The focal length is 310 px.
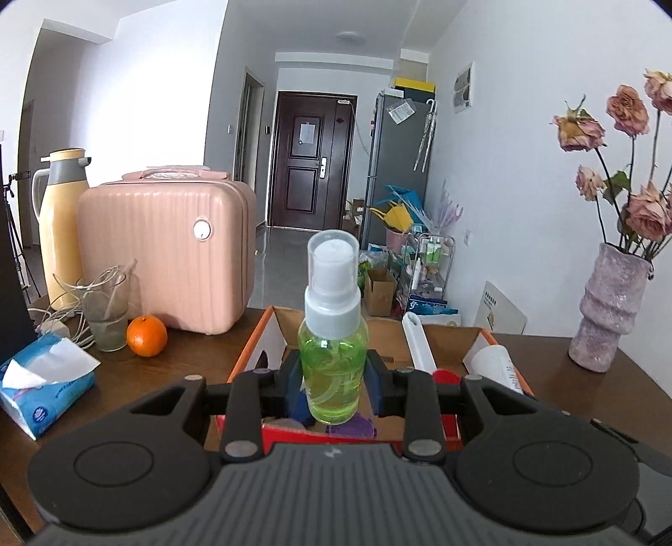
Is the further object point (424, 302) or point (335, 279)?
point (424, 302)

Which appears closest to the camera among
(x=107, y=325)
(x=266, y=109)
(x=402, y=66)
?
(x=107, y=325)

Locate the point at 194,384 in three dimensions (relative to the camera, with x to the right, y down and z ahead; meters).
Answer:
(-0.044, 0.033, 0.088)

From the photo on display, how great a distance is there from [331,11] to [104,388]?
11.404ft

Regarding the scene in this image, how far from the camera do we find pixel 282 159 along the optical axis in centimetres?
446.4

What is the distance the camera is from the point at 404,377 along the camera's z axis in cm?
10.4

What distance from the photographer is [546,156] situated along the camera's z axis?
3.154 feet

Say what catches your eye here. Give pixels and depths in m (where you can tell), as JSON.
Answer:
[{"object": "dark wooden table", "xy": [588, 391], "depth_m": 0.393}, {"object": "clear cap", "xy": [333, 332]}, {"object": "pink ribbed hard case", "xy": [168, 256], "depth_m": 0.411}, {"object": "orange fruit", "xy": [146, 336], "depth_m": 0.378}]

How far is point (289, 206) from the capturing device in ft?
15.442

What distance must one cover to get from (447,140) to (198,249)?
7.783ft

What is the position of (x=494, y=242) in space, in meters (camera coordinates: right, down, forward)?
(0.801, -0.188, 1.420)

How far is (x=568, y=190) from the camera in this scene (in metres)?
0.840

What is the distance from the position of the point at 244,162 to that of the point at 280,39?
1.762m

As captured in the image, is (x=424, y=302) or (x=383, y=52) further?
(x=383, y=52)

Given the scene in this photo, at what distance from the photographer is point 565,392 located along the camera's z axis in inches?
15.54

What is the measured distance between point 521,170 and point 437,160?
1.473 meters

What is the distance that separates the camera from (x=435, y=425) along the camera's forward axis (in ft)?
0.224

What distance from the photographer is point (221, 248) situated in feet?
1.345
